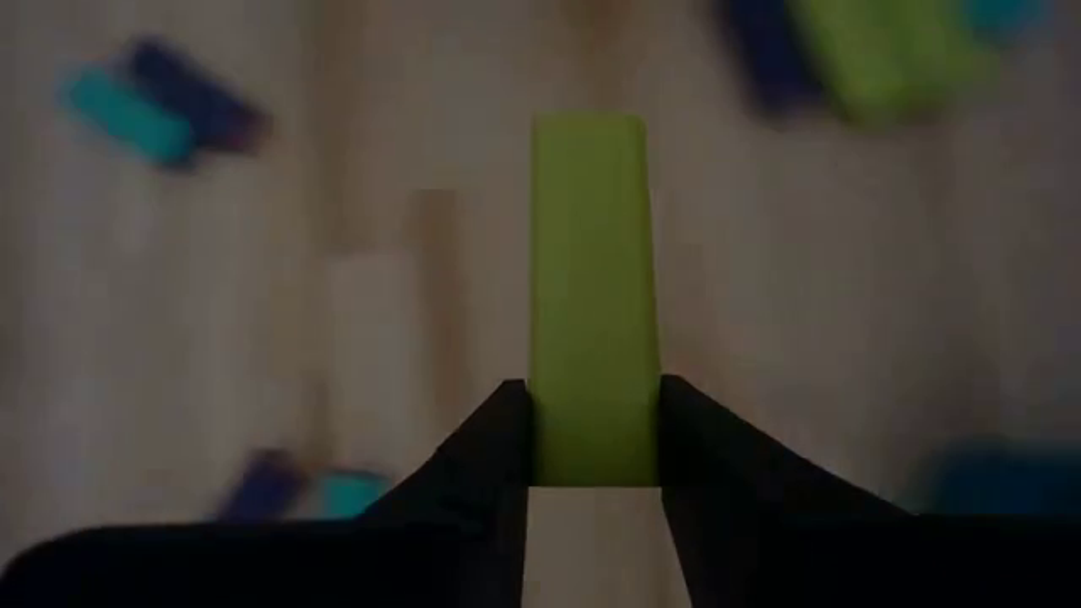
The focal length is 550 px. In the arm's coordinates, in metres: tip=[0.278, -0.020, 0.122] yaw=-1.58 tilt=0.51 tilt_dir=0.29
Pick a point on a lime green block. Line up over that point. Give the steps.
Lime green block: at (595, 362)
Where the gripper would land: (594, 404)
Error right in the picture ~ 0.001 m
Error up in the picture ~ 0.008 m
Picture right, in the arm's axes = (cos(yaw), sin(yaw)) = (cos(-1.58), sin(-1.58)) = (-0.009, -1.000)
Picture up, in the arm's axes = (-sin(yaw), cos(yaw)) = (1.000, -0.009)
Move = error right * picture right + error up * picture up = 0.001 * (-0.009, -1.000) + 0.008 * (1.000, -0.009) = (0.008, -0.001) m
New position = tip + move = (0.278, -0.020) + (0.008, -0.001) = (0.286, -0.021) m
Distance to move = sqrt(0.008**2 + (-0.001)**2) = 0.008 m
Lined up before the move (within 0.02 m)? 0.008 < 0.02, so yes
